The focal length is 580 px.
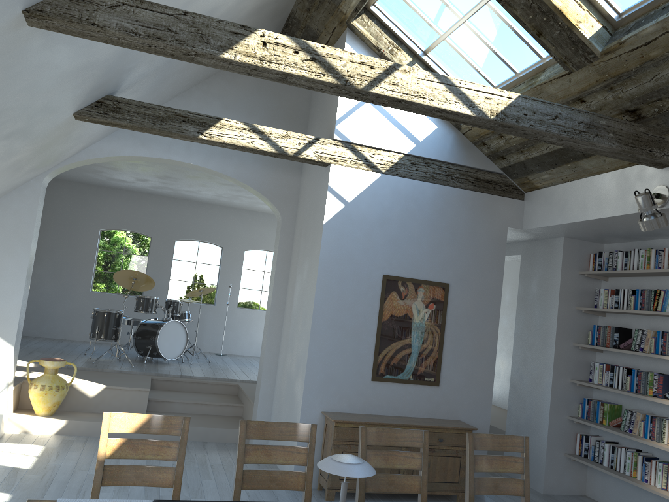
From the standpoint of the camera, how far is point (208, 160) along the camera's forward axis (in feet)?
21.6

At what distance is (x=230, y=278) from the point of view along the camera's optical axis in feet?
38.4

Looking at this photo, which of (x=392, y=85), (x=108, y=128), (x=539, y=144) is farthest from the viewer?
(x=108, y=128)

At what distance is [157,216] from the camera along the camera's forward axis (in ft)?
37.2

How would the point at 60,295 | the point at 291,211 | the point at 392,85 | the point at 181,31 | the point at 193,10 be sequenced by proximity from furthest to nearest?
the point at 60,295, the point at 291,211, the point at 193,10, the point at 392,85, the point at 181,31

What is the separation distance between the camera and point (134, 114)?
5.17 meters

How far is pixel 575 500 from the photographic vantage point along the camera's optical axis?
6079 mm

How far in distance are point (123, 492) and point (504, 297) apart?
640cm

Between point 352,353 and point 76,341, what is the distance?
7.05 metres

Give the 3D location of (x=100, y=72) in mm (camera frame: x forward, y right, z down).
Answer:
(4570, -1842, -1409)

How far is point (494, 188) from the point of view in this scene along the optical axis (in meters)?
6.21

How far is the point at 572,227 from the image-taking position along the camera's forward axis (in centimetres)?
578

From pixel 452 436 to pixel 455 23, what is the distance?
3.83 meters

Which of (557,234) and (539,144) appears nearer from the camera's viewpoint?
(539,144)

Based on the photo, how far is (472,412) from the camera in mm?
5966

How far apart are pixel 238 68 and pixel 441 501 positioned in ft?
14.2

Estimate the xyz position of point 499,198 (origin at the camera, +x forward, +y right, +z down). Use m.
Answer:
(6.20, 1.76, -0.56)

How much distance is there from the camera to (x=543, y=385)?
21.0 feet

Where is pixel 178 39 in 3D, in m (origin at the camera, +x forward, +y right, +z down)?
(3.37, -0.91, -1.23)

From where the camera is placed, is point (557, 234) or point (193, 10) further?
point (557, 234)

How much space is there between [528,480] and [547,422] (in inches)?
104

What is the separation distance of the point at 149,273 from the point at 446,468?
299 inches

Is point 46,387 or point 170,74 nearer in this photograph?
point 170,74
